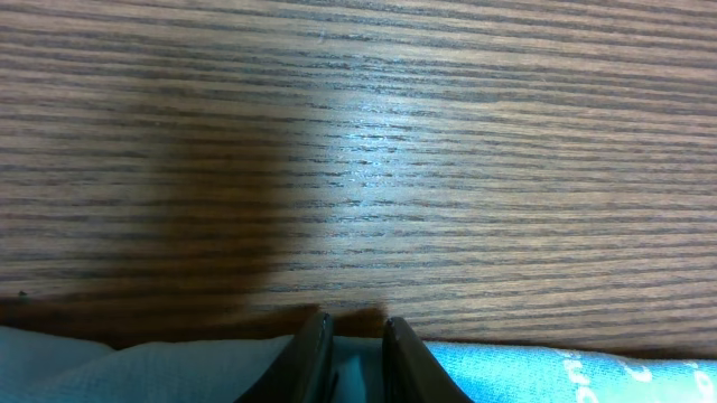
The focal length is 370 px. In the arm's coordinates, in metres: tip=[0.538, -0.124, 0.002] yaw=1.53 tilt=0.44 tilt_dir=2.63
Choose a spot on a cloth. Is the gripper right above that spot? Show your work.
Cloth: pixel (61, 369)
Going straight down, the gripper lands at: (354, 326)
Gap right in the image ≈ -0.068 m
Gap up in the image ≈ -0.004 m
Image right, in the arm's axes = (cos(yaw), sin(yaw)) = (cos(1.53), sin(1.53)) = (0.041, 0.999)
Image up, in the arm's axes = (-sin(yaw), cos(yaw)) = (-0.999, 0.041)
Move = gap right × image right + gap up × image up = -0.068 × (0.041, 0.999) + (-0.004) × (-0.999, 0.041) = (0.001, -0.068) m
Goal = tip + move = (0.538, -0.124) + (0.001, -0.068) = (0.539, -0.192) m
Length of the move = √(0.001² + (-0.068)²) = 0.068 m
Lined up (within 0.02 m)? 0.068 ≥ 0.02, so no
